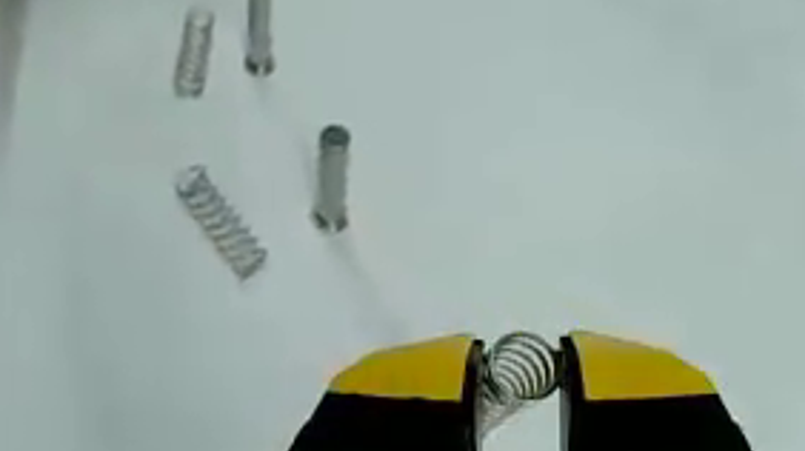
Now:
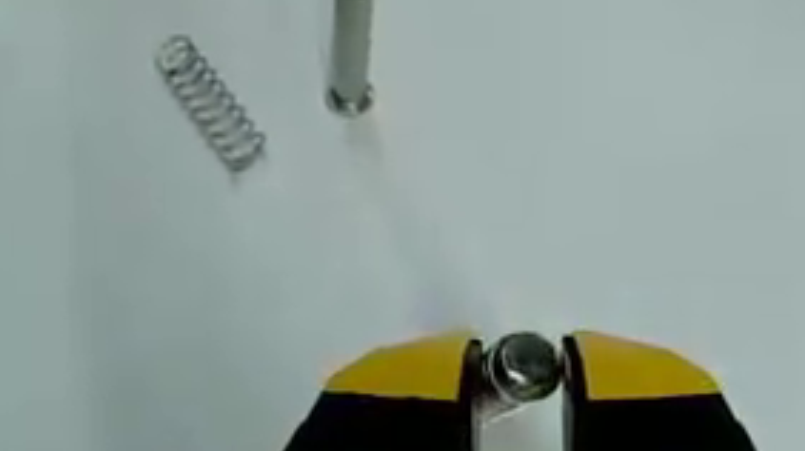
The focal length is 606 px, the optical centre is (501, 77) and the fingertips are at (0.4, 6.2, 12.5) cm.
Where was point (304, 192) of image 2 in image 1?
[297, 295]
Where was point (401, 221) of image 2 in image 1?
[373, 316]
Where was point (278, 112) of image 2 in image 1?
[274, 230]
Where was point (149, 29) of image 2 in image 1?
[163, 156]
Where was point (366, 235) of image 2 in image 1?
[347, 327]
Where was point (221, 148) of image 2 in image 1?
[231, 258]
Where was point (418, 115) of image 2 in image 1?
[386, 233]
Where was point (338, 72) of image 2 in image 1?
[322, 200]
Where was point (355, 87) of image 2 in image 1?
[335, 210]
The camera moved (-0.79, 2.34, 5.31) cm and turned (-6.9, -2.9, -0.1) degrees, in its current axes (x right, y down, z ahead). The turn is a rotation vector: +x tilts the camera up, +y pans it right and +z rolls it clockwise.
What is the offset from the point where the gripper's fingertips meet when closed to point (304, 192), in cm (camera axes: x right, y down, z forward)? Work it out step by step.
Same point in image 1: (297, 295)
Lens distortion: too large to triangulate
Estimated depth ≈ 17.8 cm
Right of the camera ≈ -6.1 cm
Down from the camera ≈ 3.6 cm
From the fingertips = (right, down, depth) - fingertips = (-6.1, 3.6, 17.8) - (0.4, 6.2, 12.5) = (-6.5, -2.6, 5.3) cm
Between the fingers? no
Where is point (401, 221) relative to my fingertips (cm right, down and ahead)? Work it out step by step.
Same point in image 1: (373, 316)
Lens distortion: too large to triangulate
Estimated depth ≈ 18.0 cm
Right of the camera ≈ -3.1 cm
Down from the camera ≈ 4.4 cm
From the fingertips = (right, down, depth) - fingertips = (-3.1, 4.4, 18.0) - (0.4, 6.2, 12.5) = (-3.5, -1.8, 5.5) cm
Between the fingers? no
